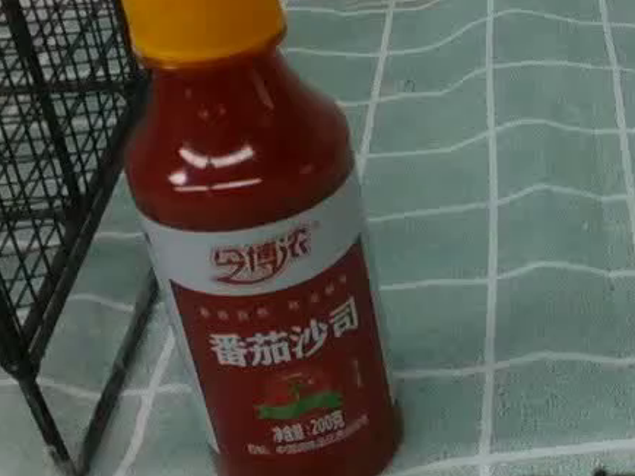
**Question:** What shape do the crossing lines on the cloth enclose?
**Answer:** The crossing lines enclose roughly rectangular shapes.

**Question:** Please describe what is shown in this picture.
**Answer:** The picture shows a red sauce bottle with a yellow cap and Chinese writing on its label, standing on a green cloth with a white grid pattern beside a black wire mesh object.

**Question:** Depth-wise, the sauce bottle seen at x=262, y=266 or the spot at pixel x=390, y=259: which comes first?
**Answer:** The sauce bottle seen at x=262, y=266

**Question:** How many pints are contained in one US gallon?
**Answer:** One US gallon contains eight US pints.

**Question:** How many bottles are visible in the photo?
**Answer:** One bottle

**Question:** Looking at this photo, what's the depth of the spot at pixel x=316, y=361?
**Answer:** 31.7 centimetres

